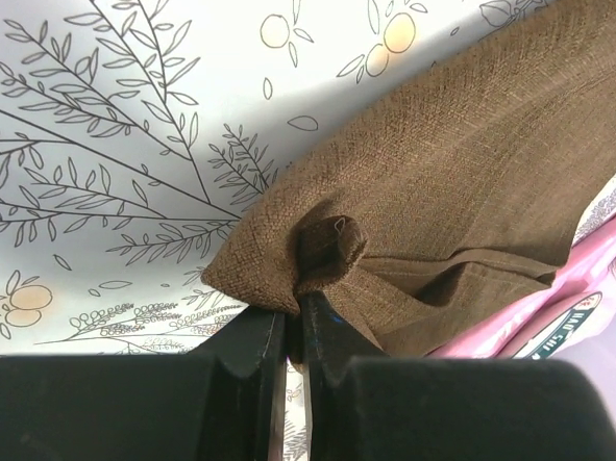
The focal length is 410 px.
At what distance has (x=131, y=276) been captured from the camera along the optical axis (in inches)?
4.93

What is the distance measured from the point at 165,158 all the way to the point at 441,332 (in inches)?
9.47

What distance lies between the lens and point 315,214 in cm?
14.0

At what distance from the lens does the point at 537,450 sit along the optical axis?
29 millimetres

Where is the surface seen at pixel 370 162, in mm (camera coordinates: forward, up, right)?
(134, 22, 20)

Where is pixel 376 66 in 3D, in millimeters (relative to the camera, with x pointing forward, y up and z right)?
(126, 50, 21)

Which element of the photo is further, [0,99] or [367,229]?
[367,229]

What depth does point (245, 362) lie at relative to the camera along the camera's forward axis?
70mm

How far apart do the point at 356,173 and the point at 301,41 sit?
44 mm

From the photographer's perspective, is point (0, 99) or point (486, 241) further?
point (486, 241)

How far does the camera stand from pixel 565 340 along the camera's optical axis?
1.843 feet

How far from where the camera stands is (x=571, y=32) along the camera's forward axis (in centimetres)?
15.0

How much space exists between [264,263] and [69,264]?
0.054m

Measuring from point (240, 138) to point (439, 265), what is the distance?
15.4 cm

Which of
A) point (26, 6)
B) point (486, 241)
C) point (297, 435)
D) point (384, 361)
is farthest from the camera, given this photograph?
point (297, 435)

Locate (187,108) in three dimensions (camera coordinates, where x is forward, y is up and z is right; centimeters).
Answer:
(10.2, 3.1, -3.0)

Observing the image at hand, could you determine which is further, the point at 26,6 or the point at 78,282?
the point at 78,282

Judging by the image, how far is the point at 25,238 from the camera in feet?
0.328

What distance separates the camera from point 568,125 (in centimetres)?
21.7

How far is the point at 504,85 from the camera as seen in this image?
5.78 inches

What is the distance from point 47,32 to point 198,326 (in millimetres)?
111

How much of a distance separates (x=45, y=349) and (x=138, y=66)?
9.3 centimetres

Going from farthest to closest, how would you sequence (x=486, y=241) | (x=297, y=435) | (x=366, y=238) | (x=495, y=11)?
1. (x=297, y=435)
2. (x=486, y=241)
3. (x=366, y=238)
4. (x=495, y=11)
